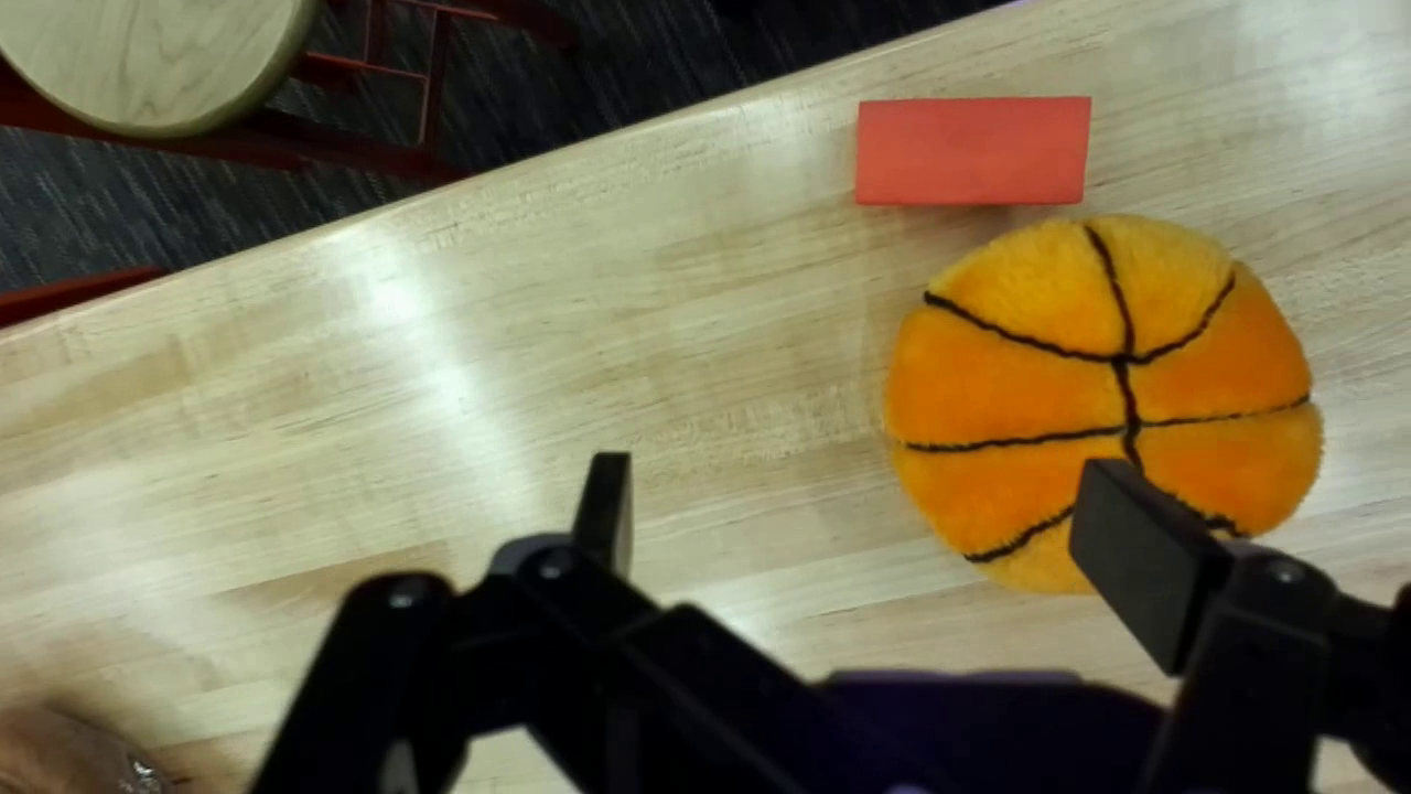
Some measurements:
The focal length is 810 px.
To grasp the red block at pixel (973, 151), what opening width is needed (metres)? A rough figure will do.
I'd put it at 0.04 metres.

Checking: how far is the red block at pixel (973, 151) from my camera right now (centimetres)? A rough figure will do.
It's about 29 centimetres away.

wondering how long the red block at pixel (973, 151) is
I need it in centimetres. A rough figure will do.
Probably 8 centimetres.

